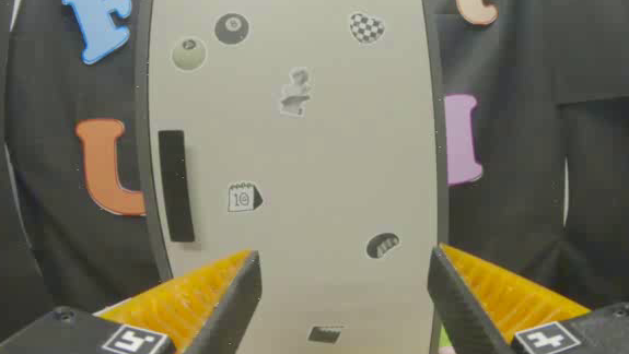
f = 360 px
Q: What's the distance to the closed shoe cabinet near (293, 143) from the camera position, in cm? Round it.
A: ~42 cm
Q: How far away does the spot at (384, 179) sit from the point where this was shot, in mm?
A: ~444 mm
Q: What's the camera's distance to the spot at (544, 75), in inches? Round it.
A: ~37 in
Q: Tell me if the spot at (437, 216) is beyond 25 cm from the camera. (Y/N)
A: Y
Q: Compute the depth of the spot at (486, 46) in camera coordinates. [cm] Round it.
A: ~107 cm
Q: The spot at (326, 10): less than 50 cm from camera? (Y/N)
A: Y
